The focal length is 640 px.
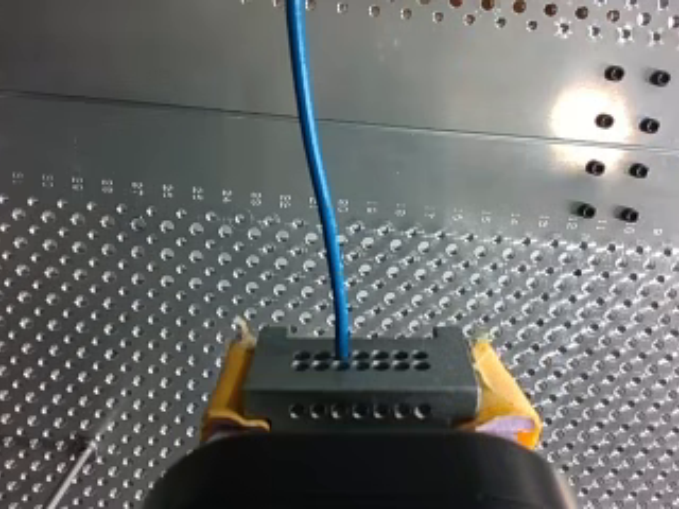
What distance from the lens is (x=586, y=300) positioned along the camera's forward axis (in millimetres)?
459

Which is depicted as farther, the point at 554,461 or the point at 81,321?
the point at 554,461

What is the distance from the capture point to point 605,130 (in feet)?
1.393

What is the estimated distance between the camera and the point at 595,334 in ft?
1.529

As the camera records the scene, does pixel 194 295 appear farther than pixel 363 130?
Yes

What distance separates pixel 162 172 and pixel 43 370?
0.581ft

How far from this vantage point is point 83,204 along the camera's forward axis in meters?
0.441

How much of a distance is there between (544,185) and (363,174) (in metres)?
0.123

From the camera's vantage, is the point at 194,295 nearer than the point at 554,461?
Yes

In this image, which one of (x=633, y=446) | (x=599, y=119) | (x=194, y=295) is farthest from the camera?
(x=633, y=446)

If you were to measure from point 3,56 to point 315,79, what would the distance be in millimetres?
198

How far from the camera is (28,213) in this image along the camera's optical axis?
44.3 centimetres

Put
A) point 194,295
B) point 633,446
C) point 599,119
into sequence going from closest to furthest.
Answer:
point 599,119 < point 194,295 < point 633,446

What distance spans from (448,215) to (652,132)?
0.142 meters

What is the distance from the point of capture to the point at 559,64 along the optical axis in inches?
16.27

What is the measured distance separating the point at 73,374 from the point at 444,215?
296mm

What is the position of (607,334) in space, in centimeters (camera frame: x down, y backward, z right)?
(5.8, -46.6, 19.7)

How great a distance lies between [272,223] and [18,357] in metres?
0.215

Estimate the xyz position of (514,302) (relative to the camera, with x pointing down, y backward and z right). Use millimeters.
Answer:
(35, -459, 127)

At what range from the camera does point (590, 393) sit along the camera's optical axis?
1.576 feet

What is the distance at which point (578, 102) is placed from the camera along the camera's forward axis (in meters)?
0.420

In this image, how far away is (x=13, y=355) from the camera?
47.3 centimetres

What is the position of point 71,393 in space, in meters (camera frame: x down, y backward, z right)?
(0.104, -0.481, -0.201)
